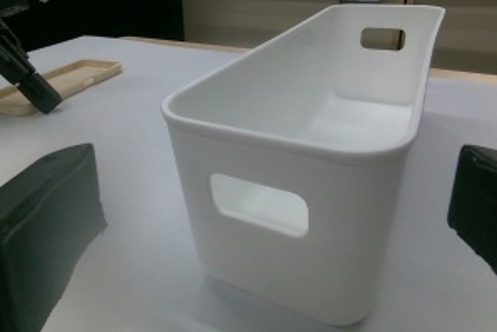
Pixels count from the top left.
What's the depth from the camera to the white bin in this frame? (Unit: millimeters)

285 millimetres

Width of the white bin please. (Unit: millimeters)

90 millimetres

